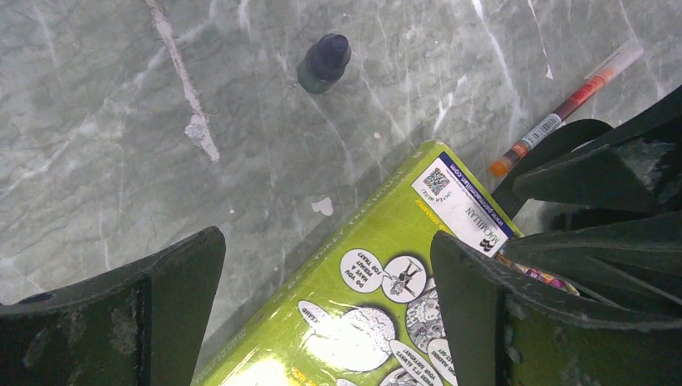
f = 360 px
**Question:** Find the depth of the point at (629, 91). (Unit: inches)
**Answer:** Maybe 10.3 in.

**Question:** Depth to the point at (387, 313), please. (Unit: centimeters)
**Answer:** 20.0 cm from the camera.

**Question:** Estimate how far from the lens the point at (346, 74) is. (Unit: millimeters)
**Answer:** About 211 mm.

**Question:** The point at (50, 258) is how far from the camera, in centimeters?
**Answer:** It's about 18.0 cm away.

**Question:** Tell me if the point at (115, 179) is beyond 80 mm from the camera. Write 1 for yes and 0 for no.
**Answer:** 1

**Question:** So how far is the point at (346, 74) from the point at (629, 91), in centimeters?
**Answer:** They're about 21.5 cm apart.

